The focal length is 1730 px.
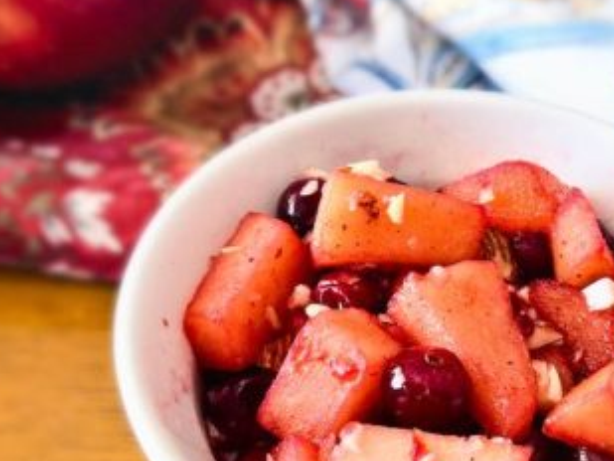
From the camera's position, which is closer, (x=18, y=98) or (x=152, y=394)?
(x=152, y=394)

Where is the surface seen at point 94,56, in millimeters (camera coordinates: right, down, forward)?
(-62, -50, 498)

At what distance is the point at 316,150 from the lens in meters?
0.39

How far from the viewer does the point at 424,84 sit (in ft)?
1.63

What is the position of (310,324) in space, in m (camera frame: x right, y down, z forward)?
(0.00, 0.02, 0.35)

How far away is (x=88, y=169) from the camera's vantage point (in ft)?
1.58

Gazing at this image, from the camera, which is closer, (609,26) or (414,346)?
(414,346)

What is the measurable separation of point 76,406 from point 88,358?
0.06 ft

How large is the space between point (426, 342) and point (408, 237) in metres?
0.03

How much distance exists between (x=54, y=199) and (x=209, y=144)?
50 millimetres

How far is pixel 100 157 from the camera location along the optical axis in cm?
49

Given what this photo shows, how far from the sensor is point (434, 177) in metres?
0.39

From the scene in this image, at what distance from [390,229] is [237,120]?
147mm

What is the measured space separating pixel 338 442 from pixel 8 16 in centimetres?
20

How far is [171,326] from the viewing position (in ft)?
1.19

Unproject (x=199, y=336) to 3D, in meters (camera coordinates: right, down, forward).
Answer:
(-0.02, 0.02, 0.37)

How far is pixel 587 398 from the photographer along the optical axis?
342 mm

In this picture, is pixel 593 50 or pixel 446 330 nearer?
pixel 446 330

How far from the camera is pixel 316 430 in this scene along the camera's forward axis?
13.5 inches

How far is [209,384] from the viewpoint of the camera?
367 mm
